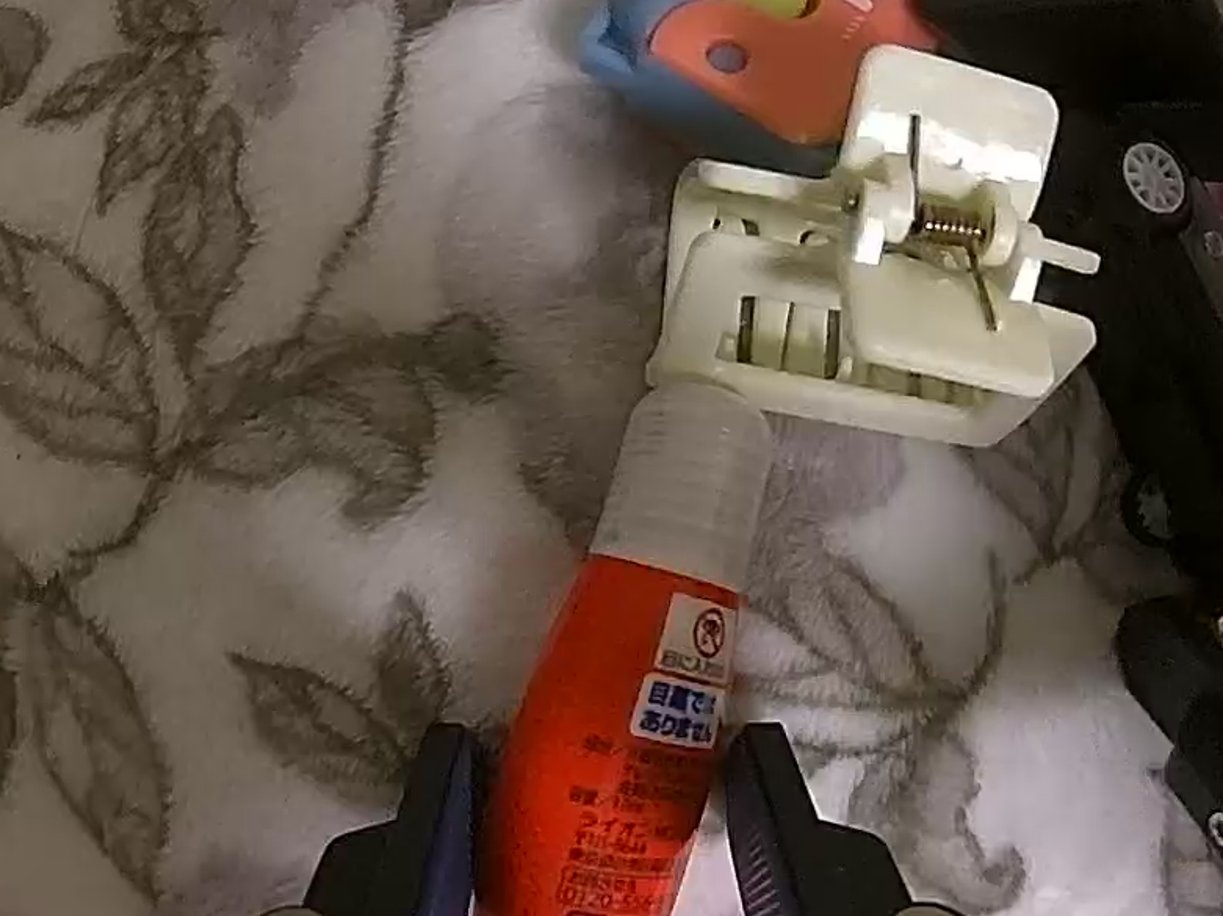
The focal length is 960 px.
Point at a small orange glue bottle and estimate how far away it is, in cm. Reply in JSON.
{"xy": [611, 755], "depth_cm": 10.5}
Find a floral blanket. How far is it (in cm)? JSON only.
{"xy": [2, 238], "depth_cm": 12.3}
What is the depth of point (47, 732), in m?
0.119
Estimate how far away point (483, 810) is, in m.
0.112
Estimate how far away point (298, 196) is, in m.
0.127
